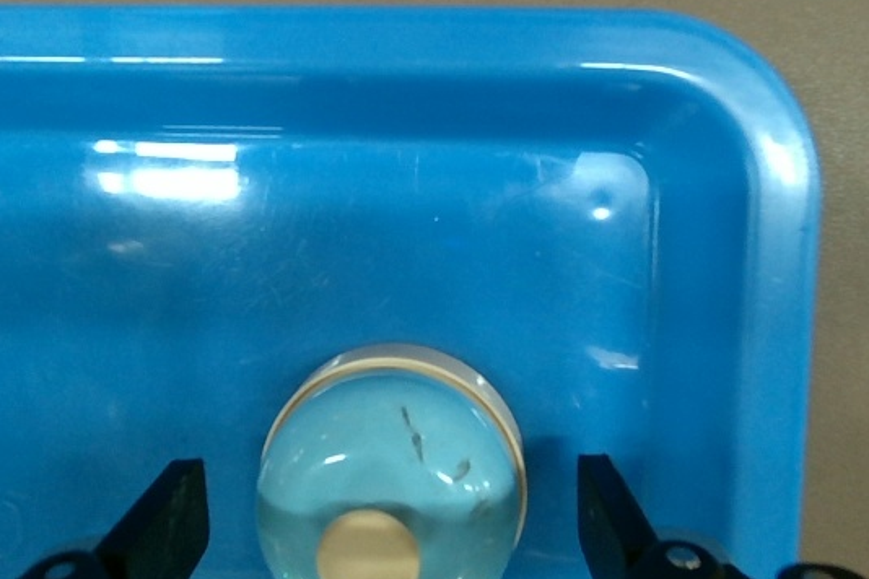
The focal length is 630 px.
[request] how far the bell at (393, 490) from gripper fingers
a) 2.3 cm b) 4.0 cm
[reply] b
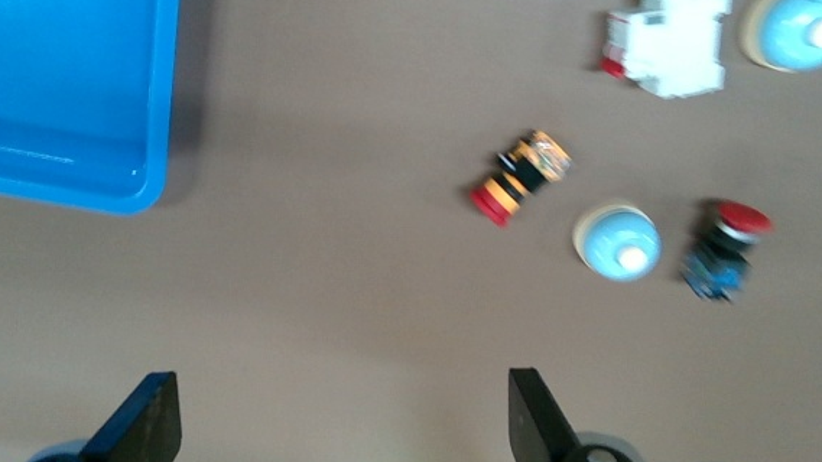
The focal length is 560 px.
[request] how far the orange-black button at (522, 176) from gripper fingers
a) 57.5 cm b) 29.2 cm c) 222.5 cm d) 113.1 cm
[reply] b
